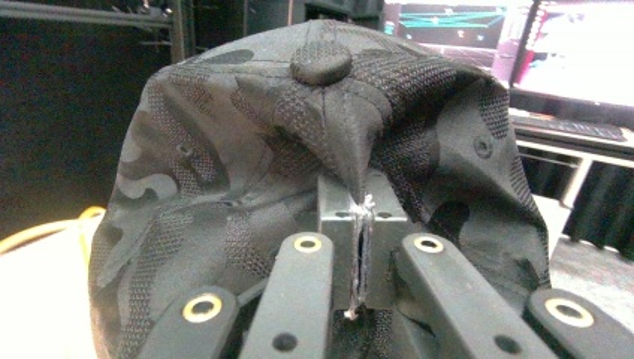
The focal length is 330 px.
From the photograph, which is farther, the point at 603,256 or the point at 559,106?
the point at 603,256

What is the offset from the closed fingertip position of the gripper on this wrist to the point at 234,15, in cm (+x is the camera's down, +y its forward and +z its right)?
(-74.8, 135.4, -38.2)

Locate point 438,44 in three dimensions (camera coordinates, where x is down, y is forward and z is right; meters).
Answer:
(-0.618, 1.480, 0.560)

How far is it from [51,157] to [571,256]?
2517 millimetres

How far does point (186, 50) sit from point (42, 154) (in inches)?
27.30

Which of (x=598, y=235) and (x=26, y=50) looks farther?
(x=598, y=235)

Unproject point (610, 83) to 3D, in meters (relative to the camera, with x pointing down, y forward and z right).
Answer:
(-0.376, 1.262, 1.150)

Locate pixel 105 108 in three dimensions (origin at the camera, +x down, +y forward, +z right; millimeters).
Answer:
(-303, 1385, -905)

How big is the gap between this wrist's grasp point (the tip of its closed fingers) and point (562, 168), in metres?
1.786

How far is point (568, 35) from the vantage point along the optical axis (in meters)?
1.271

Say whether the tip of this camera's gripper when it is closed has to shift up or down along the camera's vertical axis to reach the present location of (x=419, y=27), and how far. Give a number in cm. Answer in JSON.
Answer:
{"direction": "up", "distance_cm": 70.8}

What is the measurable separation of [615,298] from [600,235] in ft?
1.568

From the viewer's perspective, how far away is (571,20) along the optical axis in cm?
125.1

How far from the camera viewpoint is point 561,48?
4.247 feet

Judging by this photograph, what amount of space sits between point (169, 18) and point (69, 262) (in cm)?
115.5

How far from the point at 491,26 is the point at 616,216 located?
1270 millimetres

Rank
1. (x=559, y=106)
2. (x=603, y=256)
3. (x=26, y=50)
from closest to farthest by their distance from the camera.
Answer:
(x=26, y=50)
(x=559, y=106)
(x=603, y=256)

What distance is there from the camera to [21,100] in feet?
3.688

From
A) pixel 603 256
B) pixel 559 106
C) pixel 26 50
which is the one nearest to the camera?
pixel 26 50

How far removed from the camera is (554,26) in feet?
4.201

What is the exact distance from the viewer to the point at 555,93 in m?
1.352

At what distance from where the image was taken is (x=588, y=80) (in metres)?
1.290

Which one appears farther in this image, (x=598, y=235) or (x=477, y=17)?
(x=598, y=235)

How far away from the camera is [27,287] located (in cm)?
50.1

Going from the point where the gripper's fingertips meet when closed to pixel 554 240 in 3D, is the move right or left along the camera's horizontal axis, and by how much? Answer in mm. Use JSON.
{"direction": "right", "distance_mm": 1088}

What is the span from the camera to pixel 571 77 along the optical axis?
4.296ft

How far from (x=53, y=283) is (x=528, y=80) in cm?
169.0
